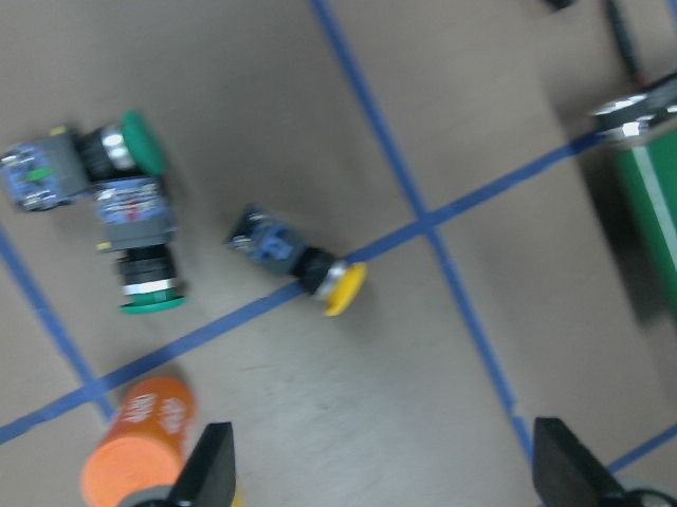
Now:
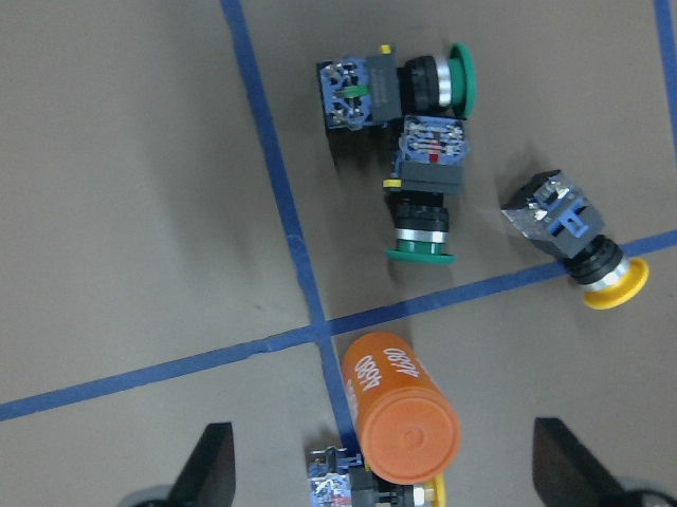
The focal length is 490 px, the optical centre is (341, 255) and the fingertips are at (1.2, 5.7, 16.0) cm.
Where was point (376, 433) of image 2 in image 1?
[95, 479]
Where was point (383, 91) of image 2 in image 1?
[66, 167]
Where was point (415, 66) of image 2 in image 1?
[88, 139]
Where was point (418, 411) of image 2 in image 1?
[130, 453]
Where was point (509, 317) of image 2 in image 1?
[274, 336]
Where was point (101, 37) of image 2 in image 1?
out of view
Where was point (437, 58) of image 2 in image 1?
[105, 130]
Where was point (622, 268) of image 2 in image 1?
[334, 276]
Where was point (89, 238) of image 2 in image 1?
out of view
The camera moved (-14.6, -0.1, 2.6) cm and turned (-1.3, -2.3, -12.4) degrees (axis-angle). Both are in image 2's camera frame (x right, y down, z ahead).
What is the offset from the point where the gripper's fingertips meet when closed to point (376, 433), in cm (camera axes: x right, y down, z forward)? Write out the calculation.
Match in image 1: (95, 479)
Lens distortion: small
Without the rotation = (95, 479) rotated by (1.3, 2.3, 12.4) degrees = (81, 407)
Parallax in x = 81 − 376 = -295 px
Pixels from centre = 81 − 341 = -260 px
Depth = (focal length × move right − pixels from centre × move ahead) ÷ parallax = (490 × (-14.6) − (-260) × 2.6) ÷ (-295) = (-7154 − (-676)) ÷ (-295) = -6478 ÷ (-295) = 22.0 cm
Right of the camera = (x − centre x) × depth ÷ focal length = (376 − 341) × 22.0 ÷ 490 = 1.6 cm
Down from the camera = (y − centre y) × depth ÷ focal length = (433 − 255) × 22.0 ÷ 490 = 8.0 cm
Offset = (right, down, depth) − fingertips = (1.6, 8.0, 22.0) − (1.2, 5.7, 16.0) = (0.4, 2.3, 6.0) cm
Between the fingers? no
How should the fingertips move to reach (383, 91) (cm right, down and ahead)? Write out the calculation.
Match in image 1: (66, 167)
Lens distortion: small
Without the rotation = (66, 167) rotated by (1.3, 2.3, 12.4) degrees = (116, 103)
Parallax in x = 116 − 383 = -267 px
Pixels from centre = 116 − 341 = -225 px
Depth = (focal length × move right − pixels from centre × move ahead) ÷ parallax = (490 × (-14.6) − (-225) × 2.6) ÷ (-267) = (-7154 − (-585)) ÷ (-267) = -6569 ÷ (-267) = 24.6 cm
Right of the camera = (x − centre x) × depth ÷ focal length = (383 − 341) × 24.6 ÷ 490 = 2.1 cm
Down from the camera = (y − centre y) × depth ÷ focal length = (91 − 255) × 24.6 ÷ 490 = -8.2 cm
Offset = (right, down, depth) − fingertips = (2.1, -8.2, 24.6) − (1.2, 5.7, 16.0) = (0.9, -13.9, 8.6) cm
Between the fingers? no
